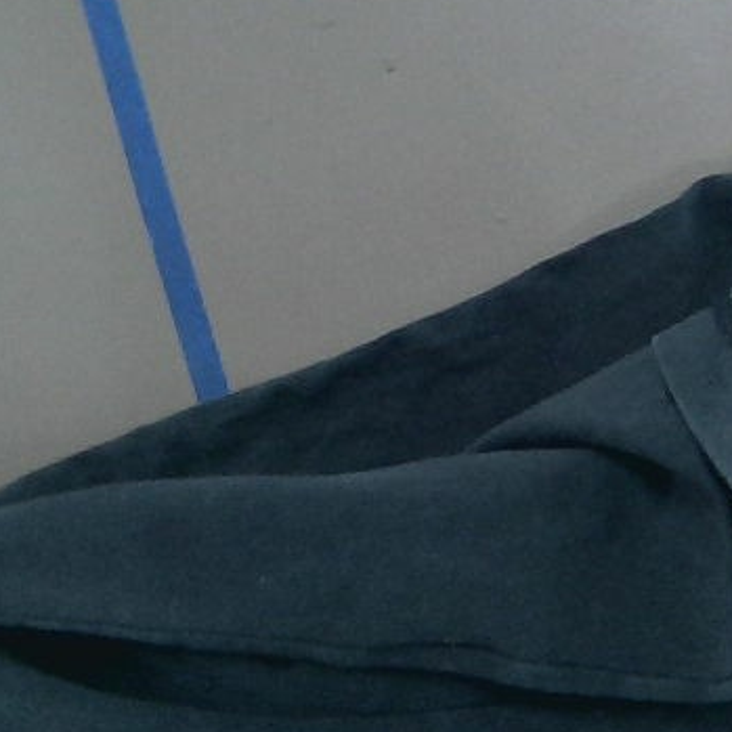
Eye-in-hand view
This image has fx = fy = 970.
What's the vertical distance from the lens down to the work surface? 23.1 cm
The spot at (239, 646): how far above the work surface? 2.7 cm
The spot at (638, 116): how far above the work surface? 0.0 cm
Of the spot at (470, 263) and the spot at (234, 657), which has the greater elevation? the spot at (234, 657)
